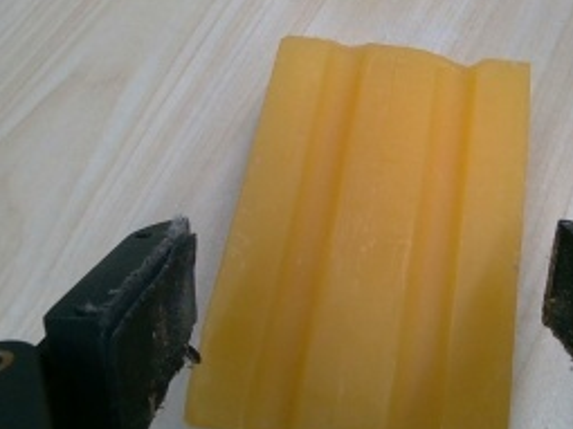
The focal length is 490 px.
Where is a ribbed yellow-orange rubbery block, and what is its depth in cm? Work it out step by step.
Pixel: (353, 369)
Opposite edges: (233, 222), (515, 279)
Size in the image = √((515 − 233)² + (279 − 222)²) = 288 px
Physical size ≈ 6.9 cm
Distance from the camera = focal length × physical size ÷ size in the image = 490 × 6.9 ÷ 288 = 11.7 cm
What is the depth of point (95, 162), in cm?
16.7
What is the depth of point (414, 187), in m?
0.122
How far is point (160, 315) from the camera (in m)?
0.079
